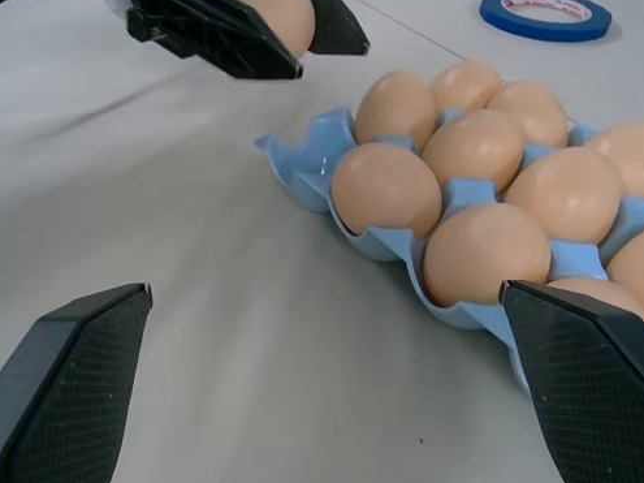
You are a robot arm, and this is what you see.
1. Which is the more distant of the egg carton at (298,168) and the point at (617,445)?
The egg carton at (298,168).
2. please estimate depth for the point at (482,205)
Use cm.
19.1 cm.
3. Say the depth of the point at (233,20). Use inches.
8.0 in.
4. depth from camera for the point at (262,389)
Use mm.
180 mm.
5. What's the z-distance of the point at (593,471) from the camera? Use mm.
73 mm.
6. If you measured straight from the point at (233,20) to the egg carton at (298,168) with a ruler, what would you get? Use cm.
7.8 cm.
